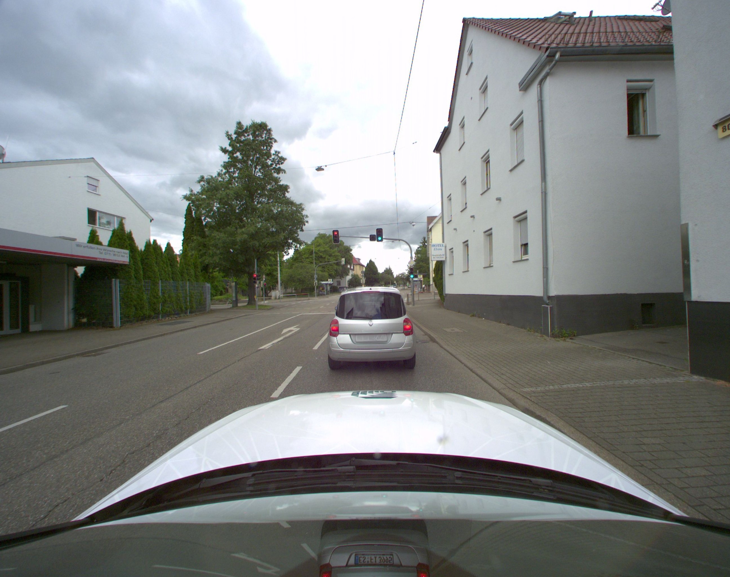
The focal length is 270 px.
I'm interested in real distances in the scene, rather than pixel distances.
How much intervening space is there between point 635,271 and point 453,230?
841 centimetres

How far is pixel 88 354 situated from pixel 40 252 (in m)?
4.17

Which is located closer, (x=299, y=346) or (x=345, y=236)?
(x=299, y=346)

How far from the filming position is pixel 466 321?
418 inches

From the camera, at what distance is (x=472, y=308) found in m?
12.4

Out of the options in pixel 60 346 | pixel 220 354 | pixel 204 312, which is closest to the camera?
pixel 220 354

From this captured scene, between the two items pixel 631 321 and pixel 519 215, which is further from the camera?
pixel 519 215

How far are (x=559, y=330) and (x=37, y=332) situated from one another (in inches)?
761

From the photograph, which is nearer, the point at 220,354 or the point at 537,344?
the point at 537,344

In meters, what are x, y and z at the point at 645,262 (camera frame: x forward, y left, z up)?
(6.95, -7.01, 0.62)

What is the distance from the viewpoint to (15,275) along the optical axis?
1187 cm

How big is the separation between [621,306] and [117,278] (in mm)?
18729

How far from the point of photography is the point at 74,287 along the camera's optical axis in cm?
1214

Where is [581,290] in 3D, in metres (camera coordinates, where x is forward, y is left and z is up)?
(6.99, -5.41, -0.10)

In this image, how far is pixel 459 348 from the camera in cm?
647

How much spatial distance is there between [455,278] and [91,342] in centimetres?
1506

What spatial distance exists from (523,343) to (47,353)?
40.9 feet

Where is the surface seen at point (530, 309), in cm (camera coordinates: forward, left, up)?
(801, -470, -66)

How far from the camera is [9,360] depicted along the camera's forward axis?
6.75 meters

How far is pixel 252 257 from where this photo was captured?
27139 mm

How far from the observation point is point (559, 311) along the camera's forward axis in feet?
22.8

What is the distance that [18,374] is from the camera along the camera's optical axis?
5.91 metres

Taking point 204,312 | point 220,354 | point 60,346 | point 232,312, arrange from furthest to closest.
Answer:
point 232,312
point 204,312
point 60,346
point 220,354
